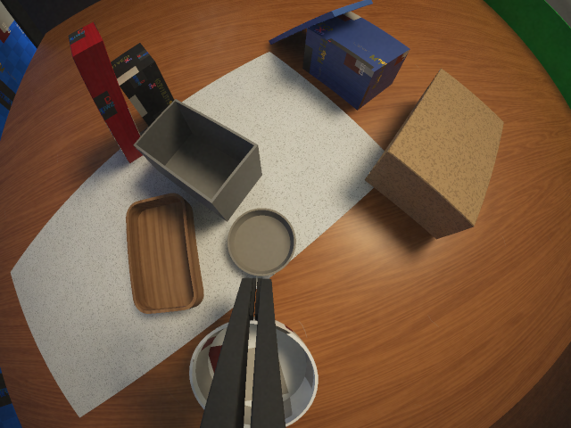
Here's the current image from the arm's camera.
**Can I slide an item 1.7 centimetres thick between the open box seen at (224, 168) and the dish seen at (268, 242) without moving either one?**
No

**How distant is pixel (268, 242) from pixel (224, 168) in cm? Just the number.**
8.3

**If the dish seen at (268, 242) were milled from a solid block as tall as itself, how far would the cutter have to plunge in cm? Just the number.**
0.8

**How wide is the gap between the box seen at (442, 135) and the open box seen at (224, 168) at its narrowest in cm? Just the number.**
9.9

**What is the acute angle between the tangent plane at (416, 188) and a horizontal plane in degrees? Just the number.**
90

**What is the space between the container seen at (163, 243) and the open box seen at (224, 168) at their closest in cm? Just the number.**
0.7

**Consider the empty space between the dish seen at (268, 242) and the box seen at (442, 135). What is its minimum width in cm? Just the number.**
8.7

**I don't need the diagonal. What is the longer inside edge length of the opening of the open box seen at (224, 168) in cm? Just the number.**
8.9

